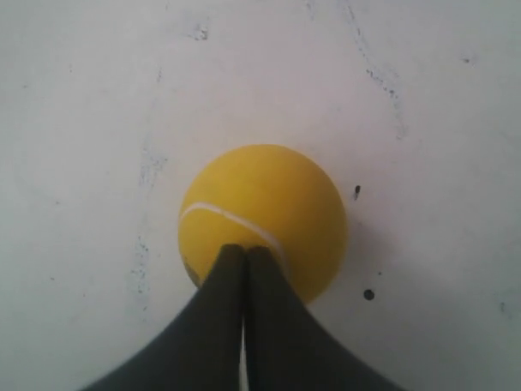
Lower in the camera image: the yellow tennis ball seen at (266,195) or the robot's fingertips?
the robot's fingertips
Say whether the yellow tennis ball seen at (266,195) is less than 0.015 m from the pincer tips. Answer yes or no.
no
